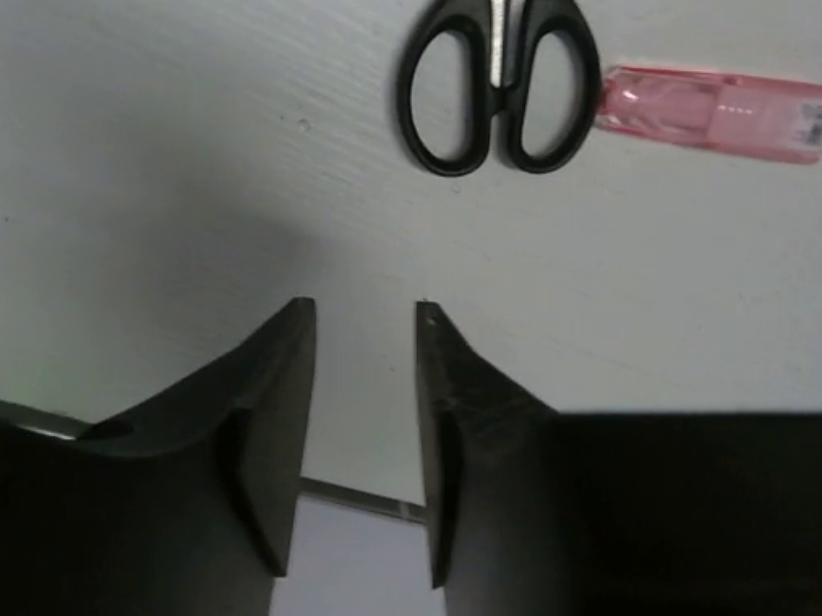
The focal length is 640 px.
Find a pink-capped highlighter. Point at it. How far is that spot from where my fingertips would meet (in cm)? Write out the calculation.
Where the fingertips would meet: at (363, 313), depth ≈ 14.9 cm
Pink-capped highlighter: at (779, 120), depth ≈ 20.7 cm
Ahead = object depth - fingertip depth = 20.7 - 14.9 = 5.8 cm
Right of the fingertips ≈ 13.4 cm
Down from the fingertips ≈ -5.6 cm
Total distance = √(ahead² + right² + down²) = √(5.8² + 13.4² + (-5.6)²) = 15.6 cm
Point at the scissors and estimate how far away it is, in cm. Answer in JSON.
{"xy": [505, 0], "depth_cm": 18.8}
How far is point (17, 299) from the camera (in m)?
0.208
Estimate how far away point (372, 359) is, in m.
0.238
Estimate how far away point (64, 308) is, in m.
0.212
